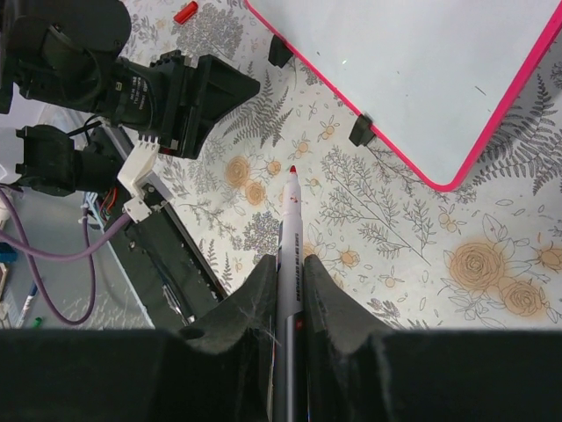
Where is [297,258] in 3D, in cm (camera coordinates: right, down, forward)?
(0.6, 1.8, 14.0)

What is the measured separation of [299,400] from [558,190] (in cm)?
29.0

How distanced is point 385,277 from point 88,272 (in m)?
0.527

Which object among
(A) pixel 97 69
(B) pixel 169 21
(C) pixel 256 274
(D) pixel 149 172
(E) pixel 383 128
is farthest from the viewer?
(B) pixel 169 21

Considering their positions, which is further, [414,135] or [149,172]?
[149,172]

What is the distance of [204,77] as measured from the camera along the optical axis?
1.181ft

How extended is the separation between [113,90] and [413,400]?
13.46 inches

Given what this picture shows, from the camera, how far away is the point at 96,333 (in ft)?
0.114

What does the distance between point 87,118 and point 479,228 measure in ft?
2.200

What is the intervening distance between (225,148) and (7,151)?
0.886ft

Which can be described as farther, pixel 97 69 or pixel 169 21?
pixel 169 21

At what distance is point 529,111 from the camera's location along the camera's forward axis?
0.984 ft

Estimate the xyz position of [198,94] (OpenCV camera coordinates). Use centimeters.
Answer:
(-7.7, -10.9, 35.8)

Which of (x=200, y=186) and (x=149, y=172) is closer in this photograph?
(x=149, y=172)

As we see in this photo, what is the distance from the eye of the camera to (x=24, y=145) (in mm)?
497

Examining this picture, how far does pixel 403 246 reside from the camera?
351 millimetres

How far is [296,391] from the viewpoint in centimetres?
9.6

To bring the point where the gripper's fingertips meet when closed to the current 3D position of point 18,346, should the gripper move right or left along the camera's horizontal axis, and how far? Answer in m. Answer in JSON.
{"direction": "left", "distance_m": 0.027}

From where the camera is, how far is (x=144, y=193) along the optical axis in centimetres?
38.1

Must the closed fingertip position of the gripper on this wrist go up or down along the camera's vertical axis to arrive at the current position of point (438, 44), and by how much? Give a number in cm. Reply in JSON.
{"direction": "up", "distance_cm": 12.7}

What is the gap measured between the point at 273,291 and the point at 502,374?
87mm

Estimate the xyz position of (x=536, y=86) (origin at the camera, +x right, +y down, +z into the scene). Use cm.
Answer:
(20.6, -10.0, 29.8)

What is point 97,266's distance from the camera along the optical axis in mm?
642

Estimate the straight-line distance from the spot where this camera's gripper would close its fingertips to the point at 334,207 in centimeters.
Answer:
25.4

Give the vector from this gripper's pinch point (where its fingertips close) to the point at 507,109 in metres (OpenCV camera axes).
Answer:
(0.129, -0.080, 0.069)

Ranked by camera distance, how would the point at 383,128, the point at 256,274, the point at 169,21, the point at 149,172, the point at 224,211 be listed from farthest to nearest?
the point at 169,21 > the point at 224,211 > the point at 149,172 > the point at 383,128 > the point at 256,274

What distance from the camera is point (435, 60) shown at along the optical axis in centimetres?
25.0
